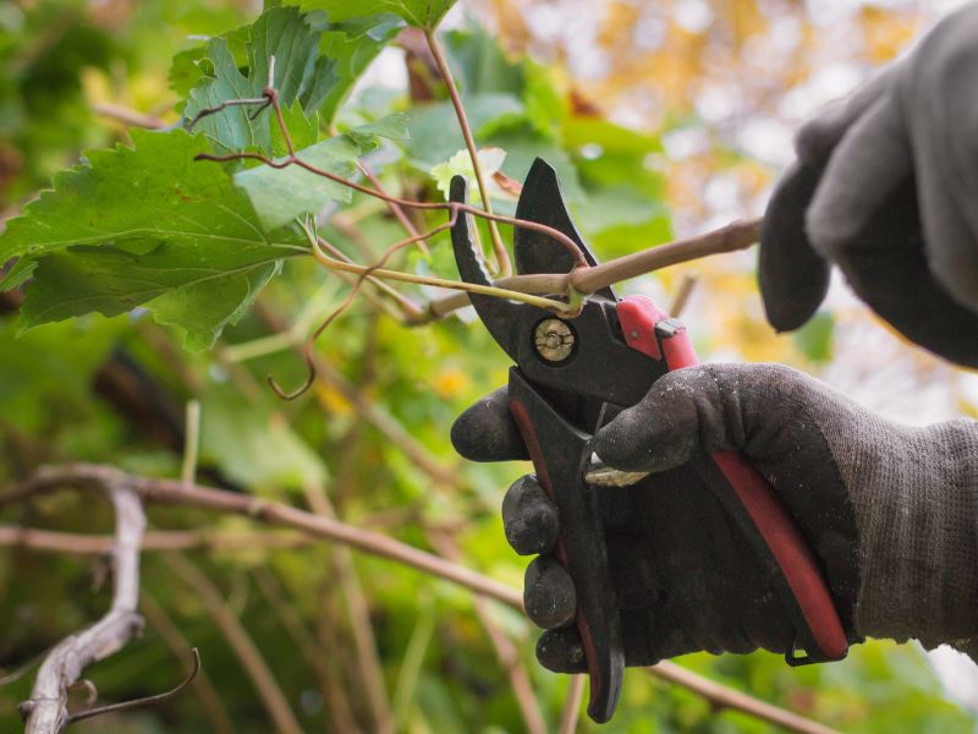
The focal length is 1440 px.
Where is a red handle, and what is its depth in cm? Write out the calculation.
Location: (750, 492)
Opposite edges: (635, 296), (842, 656)
Apparent size = sqrt((842 - 635)**2 + (656 - 296)**2) = 415 px
True size ~ 14.0 cm
Depth = focal length * true size / apparent size = 1440 * 14.0 / 415 = 48.6 cm
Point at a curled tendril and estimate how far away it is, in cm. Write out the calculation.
Location: (367, 190)
Opposite edges: (187, 127), (587, 267)
Apparent size = sqrt((587 - 187)**2 + (267 - 127)**2) = 424 px
True size ~ 14.2 cm
Depth = focal length * true size / apparent size = 1440 * 14.2 / 424 = 48.2 cm
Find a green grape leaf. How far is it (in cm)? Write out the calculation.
Location: (295, 81)
Opposite edges: (185, 108), (400, 27)
Apparent size = sqrt((400 - 185)**2 + (108 - 27)**2) = 230 px
True size ~ 8.4 cm
Depth = focal length * true size / apparent size = 1440 * 8.4 / 230 = 52.6 cm
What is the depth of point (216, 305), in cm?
50.2
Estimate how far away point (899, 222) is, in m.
0.41
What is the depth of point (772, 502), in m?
0.49
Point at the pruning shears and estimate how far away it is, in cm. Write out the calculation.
Location: (583, 403)
Opposite edges: (461, 177), (789, 662)
Apparent size = sqrt((789 - 461)**2 + (662 - 177)**2) = 585 px
True size ~ 20.6 cm
Depth = focal length * true size / apparent size = 1440 * 20.6 / 585 = 50.7 cm
